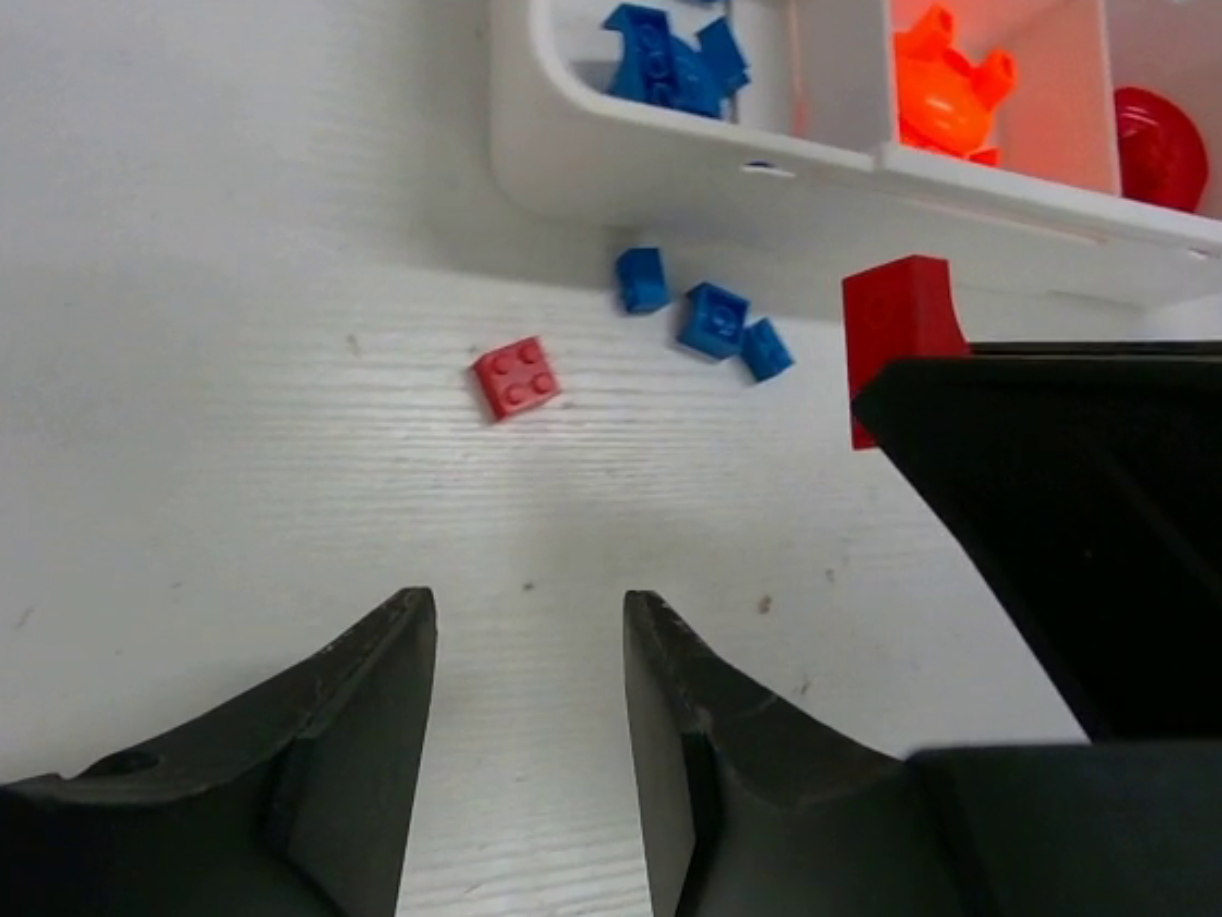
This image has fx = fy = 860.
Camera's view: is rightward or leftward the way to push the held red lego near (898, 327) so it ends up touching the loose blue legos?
leftward
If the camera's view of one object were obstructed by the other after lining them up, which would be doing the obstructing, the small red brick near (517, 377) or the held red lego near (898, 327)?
the held red lego
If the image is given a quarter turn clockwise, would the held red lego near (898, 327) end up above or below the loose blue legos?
below
